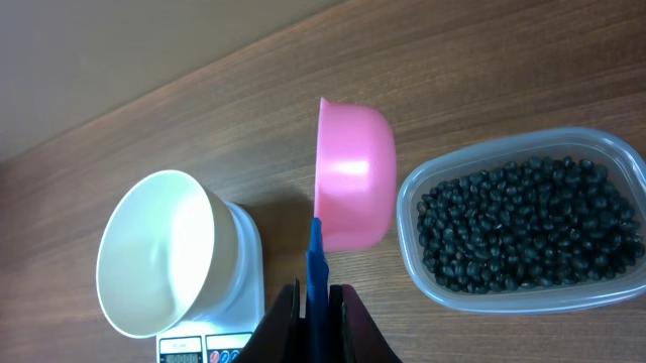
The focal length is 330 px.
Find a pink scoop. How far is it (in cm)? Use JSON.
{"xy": [355, 182], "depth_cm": 12.7}
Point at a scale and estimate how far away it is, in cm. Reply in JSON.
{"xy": [207, 338], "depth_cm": 36.6}
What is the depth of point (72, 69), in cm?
53.1
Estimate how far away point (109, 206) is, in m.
0.552
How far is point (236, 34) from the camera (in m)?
0.495
